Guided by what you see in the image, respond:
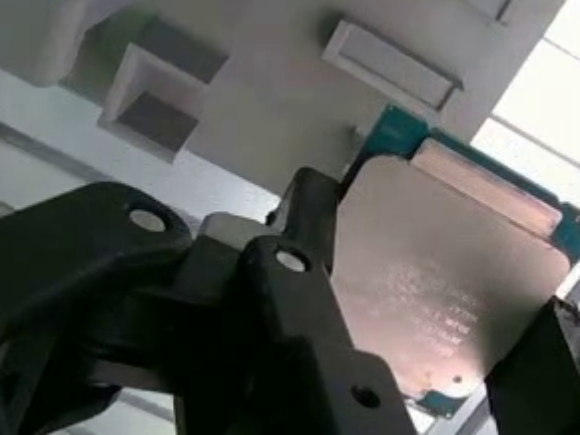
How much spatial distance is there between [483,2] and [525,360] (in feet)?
0.673

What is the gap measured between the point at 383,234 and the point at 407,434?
0.201ft

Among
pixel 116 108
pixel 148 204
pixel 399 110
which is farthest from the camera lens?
pixel 116 108

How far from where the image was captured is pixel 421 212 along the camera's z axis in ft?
0.445

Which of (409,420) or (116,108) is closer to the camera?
(409,420)

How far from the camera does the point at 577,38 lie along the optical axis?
0.329 m

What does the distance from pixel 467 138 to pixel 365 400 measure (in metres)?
0.278

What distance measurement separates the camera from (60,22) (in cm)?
20.8

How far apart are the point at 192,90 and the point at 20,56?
147 mm

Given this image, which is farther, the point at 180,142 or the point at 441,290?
the point at 180,142

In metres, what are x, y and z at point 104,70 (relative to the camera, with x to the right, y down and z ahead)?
(-0.079, -0.062, 0.361)

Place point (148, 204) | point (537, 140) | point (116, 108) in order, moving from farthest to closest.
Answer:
point (537, 140), point (116, 108), point (148, 204)

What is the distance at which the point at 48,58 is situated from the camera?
21.2 centimetres

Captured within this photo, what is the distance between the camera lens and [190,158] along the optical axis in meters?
0.377

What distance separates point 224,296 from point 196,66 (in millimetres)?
230

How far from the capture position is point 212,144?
1.202ft

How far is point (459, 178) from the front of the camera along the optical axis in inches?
5.25

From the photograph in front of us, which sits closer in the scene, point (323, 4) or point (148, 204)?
point (148, 204)

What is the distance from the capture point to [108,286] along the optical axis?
0.097 metres

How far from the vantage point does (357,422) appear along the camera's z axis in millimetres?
78

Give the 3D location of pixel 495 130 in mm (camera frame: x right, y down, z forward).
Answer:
(92, -38, 350)

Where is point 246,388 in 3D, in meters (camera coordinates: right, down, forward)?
(-0.005, 0.021, 0.095)

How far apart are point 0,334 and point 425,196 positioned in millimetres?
78
